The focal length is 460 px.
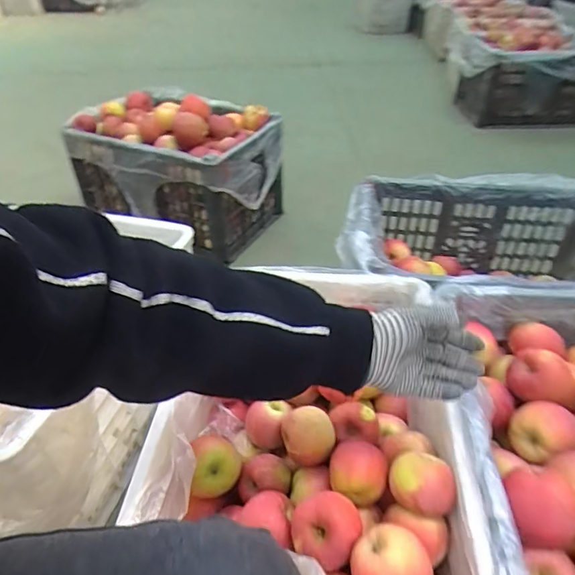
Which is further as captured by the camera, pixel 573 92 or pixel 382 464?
pixel 573 92

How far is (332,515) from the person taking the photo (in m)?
0.459

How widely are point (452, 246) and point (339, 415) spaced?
665 millimetres

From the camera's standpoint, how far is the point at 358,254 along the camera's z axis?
2.583 ft

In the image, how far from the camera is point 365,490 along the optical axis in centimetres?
49.7

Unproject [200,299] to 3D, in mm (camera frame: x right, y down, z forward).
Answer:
(-67, 10, 358)

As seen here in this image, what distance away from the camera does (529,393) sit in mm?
588

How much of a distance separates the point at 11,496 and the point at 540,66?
6.457 feet

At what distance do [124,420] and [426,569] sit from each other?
502 mm

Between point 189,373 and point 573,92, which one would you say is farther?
point 573,92

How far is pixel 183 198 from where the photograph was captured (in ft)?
3.759

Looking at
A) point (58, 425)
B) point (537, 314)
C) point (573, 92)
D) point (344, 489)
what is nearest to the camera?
point (344, 489)

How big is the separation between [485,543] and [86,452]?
0.491m

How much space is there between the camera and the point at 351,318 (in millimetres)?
424

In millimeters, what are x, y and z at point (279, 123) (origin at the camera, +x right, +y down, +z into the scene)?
(-21, -420, 1189)

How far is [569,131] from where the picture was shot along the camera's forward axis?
182.1 cm

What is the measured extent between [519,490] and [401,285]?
0.336 meters

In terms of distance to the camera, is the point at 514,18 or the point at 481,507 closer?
the point at 481,507

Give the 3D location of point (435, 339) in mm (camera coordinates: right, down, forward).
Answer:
(157, 55, 492)

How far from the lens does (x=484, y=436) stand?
0.503 meters

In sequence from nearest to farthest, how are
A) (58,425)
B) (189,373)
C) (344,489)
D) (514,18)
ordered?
(189,373)
(344,489)
(58,425)
(514,18)

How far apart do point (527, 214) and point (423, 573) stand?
0.825 metres

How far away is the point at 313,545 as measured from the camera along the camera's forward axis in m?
0.453
